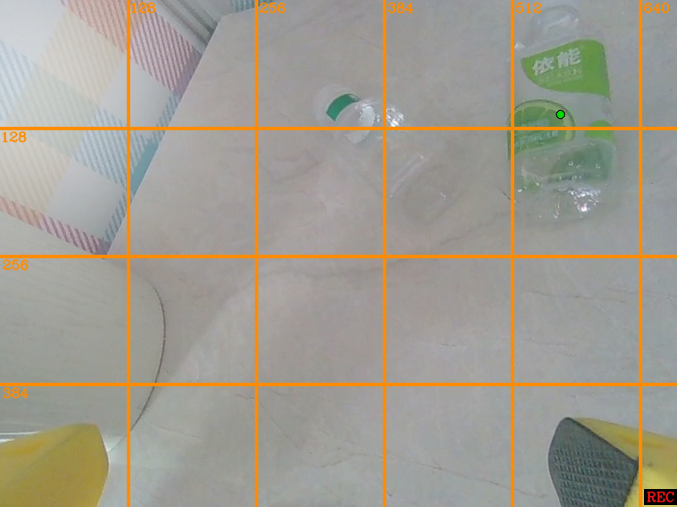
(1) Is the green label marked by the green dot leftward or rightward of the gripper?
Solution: right
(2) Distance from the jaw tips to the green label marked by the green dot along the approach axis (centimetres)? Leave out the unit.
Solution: 20.7
